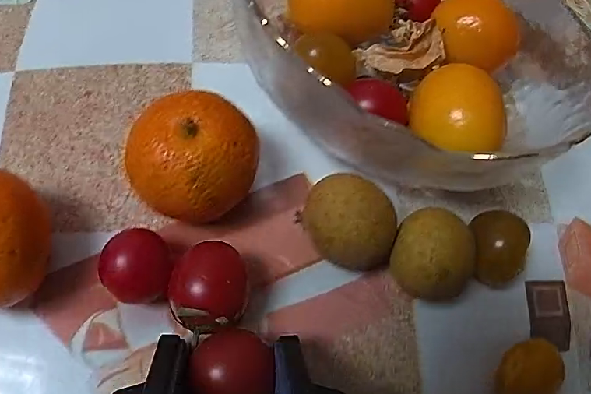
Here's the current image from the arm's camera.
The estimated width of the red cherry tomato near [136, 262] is 2.0 cm.
